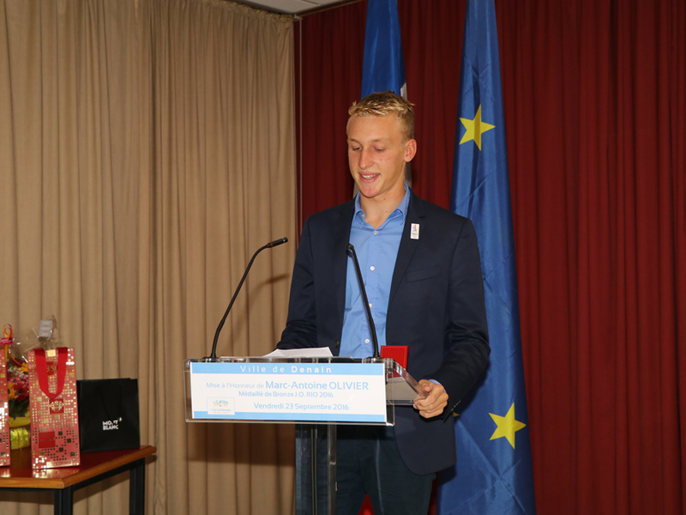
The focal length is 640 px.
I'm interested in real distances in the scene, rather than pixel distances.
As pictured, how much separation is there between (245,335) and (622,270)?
2119 mm

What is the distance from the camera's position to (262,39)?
4075mm

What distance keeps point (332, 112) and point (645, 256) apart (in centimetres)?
205

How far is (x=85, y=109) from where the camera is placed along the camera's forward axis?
3.11 metres

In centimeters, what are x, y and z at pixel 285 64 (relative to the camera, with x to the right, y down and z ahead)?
(-38, -126, 417)

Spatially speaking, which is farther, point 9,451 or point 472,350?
point 9,451

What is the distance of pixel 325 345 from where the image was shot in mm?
1813

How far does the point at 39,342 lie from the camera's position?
8.01ft

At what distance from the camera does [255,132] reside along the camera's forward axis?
13.1 ft

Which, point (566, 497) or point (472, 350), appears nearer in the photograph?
point (472, 350)

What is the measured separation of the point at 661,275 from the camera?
2.90m

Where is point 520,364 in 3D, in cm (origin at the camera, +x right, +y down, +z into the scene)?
(77, 46, 279)

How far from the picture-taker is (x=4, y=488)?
2.05 meters

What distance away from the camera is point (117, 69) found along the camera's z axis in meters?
3.26

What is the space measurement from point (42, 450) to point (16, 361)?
0.39 metres

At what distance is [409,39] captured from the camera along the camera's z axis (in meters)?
3.75

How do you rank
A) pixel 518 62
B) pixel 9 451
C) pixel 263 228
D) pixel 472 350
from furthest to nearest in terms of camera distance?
pixel 263 228 → pixel 518 62 → pixel 9 451 → pixel 472 350

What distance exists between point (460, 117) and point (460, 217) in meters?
1.15

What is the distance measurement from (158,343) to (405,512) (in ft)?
6.84

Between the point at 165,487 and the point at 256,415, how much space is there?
96.6 inches

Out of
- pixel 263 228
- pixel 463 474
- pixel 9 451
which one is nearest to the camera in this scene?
pixel 9 451

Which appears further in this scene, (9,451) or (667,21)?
(667,21)

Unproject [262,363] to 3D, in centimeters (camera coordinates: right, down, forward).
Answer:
(-16, 21, 126)
